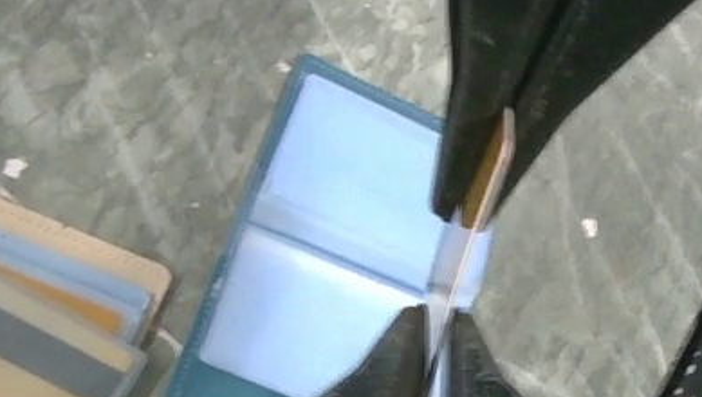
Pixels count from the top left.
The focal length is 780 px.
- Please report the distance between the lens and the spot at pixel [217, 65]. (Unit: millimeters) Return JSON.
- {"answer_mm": 330}
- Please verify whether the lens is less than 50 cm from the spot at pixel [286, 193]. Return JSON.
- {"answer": true}
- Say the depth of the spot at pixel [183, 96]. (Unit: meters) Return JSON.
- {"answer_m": 0.319}
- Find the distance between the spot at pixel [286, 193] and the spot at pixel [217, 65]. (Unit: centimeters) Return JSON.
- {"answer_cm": 6.4}
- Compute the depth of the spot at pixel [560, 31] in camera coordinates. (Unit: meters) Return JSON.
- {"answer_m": 0.117}
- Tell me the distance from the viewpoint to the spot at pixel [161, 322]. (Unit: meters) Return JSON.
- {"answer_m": 0.284}
